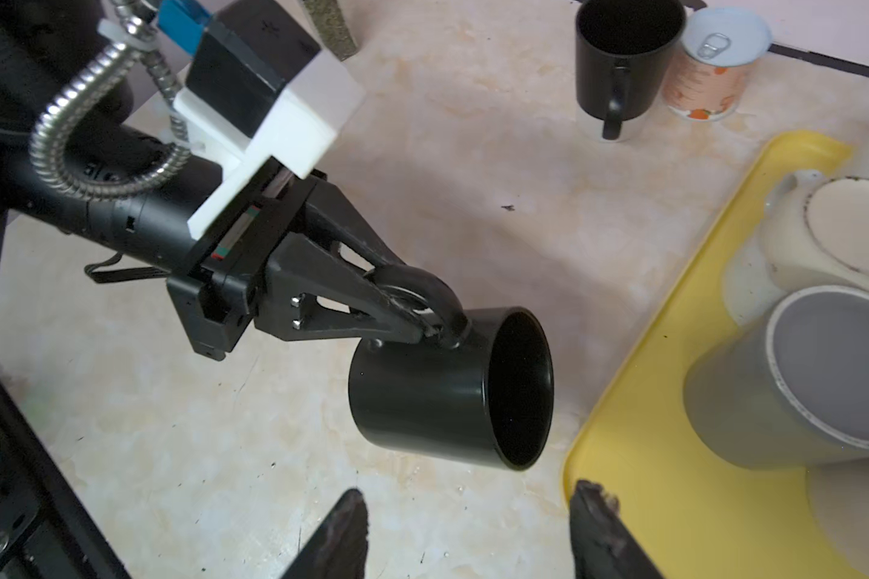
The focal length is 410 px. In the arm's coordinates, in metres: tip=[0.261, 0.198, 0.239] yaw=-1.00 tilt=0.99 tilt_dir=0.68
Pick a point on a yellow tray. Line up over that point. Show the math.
Yellow tray: at (726, 532)
Spot straight below the gripper: (511, 513)
Gap right in the image ≈ 0.139 m
Gap up in the image ≈ -0.011 m
Image right, in the arm's axes = (cos(yaw), sin(yaw)) = (cos(-1.00), sin(-1.00)) = (0.540, -0.841)
Image up, in the arm's axes = (-sin(yaw), cos(yaw)) = (0.841, 0.540)
Move = gap right × image right + gap up × image up = 0.139 × (0.540, -0.841) + (-0.011) × (0.841, 0.540) = (0.066, -0.123) m
Target = tip + move = (0.261, 0.198) + (0.066, -0.123) = (0.327, 0.075) m
Distance to move = √(0.066² + (-0.123)²) = 0.140 m
Lined up to begin with (within 0.02 m)? 0.140 ≥ 0.02, so no
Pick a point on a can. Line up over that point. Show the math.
Can: at (726, 37)
Spot straight below the gripper: (511, 513)
Gap right in the image ≈ 0.219 m
Gap up in the image ≈ 0.349 m
Image right, in the arm's axes = (cos(yaw), sin(yaw)) = (cos(-1.00), sin(-1.00)) = (0.540, -0.841)
Image up, in the arm's axes = (-sin(yaw), cos(yaw)) = (0.841, 0.540)
Move = gap right × image right + gap up × image up = 0.219 × (0.540, -0.841) + 0.349 × (0.841, 0.540) = (0.412, 0.004) m
Target = tip + move = (0.261, 0.198) + (0.412, 0.004) = (0.673, 0.202) m
Distance to move = √(0.412² + 0.004²) = 0.412 m
Lined up to begin with (within 0.02 m)? 0.412 ≥ 0.02, so no
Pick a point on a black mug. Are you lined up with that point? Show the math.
Black mug: at (629, 20)
Spot straight below the gripper: (511, 513)
Gap right in the image ≈ 0.135 m
Gap up in the image ≈ 0.365 m
Image right, in the arm's axes = (cos(yaw), sin(yaw)) = (cos(-1.00), sin(-1.00)) = (0.540, -0.841)
Image up, in the arm's axes = (-sin(yaw), cos(yaw)) = (0.841, 0.540)
Move = gap right × image right + gap up × image up = 0.135 × (0.540, -0.841) + 0.365 × (0.841, 0.540) = (0.380, 0.084) m
Target = tip + move = (0.261, 0.198) + (0.380, 0.084) = (0.641, 0.282) m
Distance to move = √(0.380² + 0.084²) = 0.389 m
Lined up (within 0.02 m)? 0.389 ≥ 0.02, so no
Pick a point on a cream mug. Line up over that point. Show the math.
Cream mug: at (848, 232)
Spot straight below the gripper: (511, 513)
Gap right in the image ≈ 0.211 m
Gap up in the image ≈ 0.133 m
Image right, in the arm's axes = (cos(yaw), sin(yaw)) = (cos(-1.00), sin(-1.00)) = (0.540, -0.841)
Image up, in the arm's axes = (-sin(yaw), cos(yaw)) = (0.841, 0.540)
Move = gap right × image right + gap up × image up = 0.211 × (0.540, -0.841) + 0.133 × (0.841, 0.540) = (0.226, -0.106) m
Target = tip + move = (0.261, 0.198) + (0.226, -0.106) = (0.487, 0.092) m
Distance to move = √(0.226² + (-0.106)²) = 0.250 m
Lined up to begin with (within 0.02 m)? 0.250 ≥ 0.02, so no
